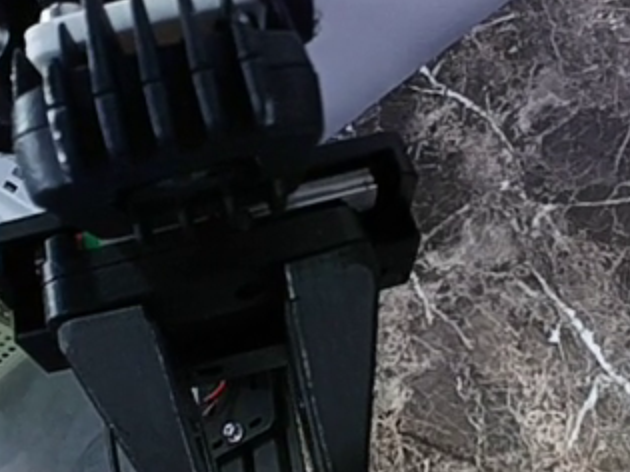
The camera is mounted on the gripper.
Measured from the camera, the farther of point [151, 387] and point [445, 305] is point [445, 305].
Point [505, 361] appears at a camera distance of 37 cm.
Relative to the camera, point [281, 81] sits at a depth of 8 cm.
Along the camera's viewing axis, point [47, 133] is 8 cm out.
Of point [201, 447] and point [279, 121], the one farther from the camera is point [201, 447].
